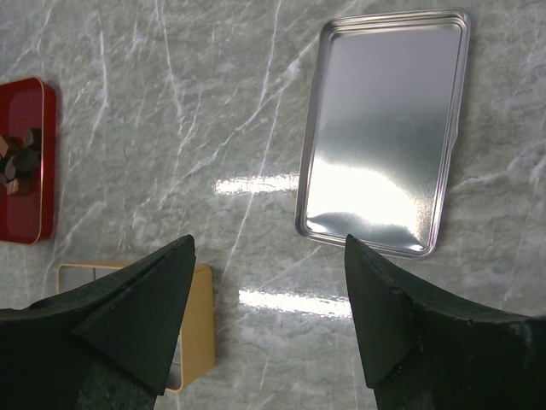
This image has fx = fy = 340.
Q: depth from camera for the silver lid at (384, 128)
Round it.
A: About 0.28 m
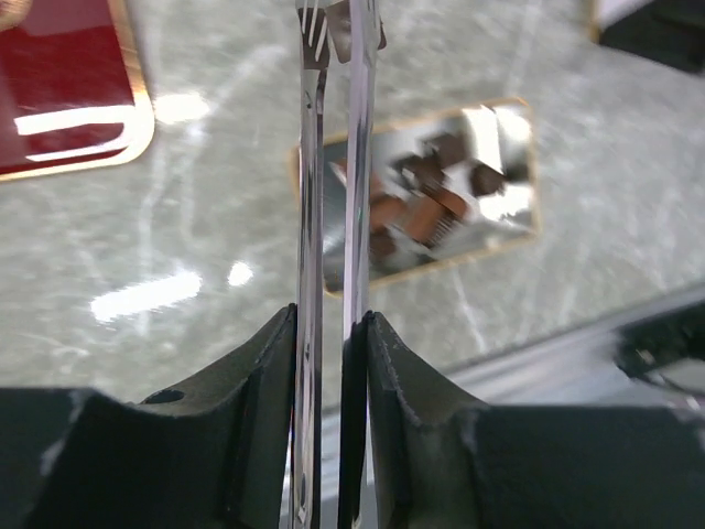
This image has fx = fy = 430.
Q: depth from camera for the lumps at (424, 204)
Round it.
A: About 0.36 m
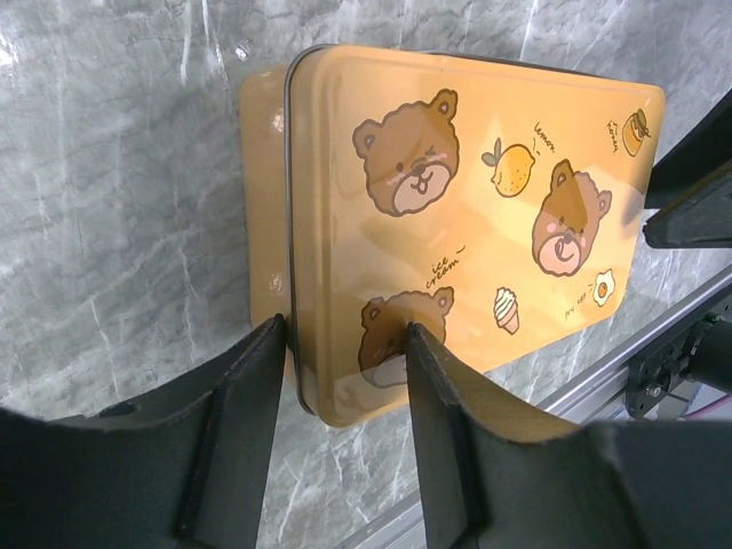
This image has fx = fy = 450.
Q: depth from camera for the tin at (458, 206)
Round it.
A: About 0.15 m
